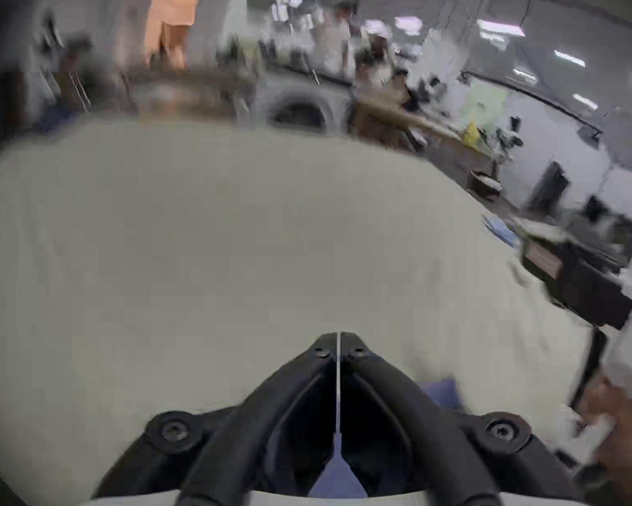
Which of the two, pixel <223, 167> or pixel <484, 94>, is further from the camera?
pixel <484, 94>
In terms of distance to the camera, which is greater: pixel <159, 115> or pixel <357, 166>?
pixel <159, 115>
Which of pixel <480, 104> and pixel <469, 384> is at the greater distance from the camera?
pixel <480, 104>
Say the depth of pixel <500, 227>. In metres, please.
0.694 meters
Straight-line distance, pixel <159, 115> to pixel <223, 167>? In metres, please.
1.209 meters
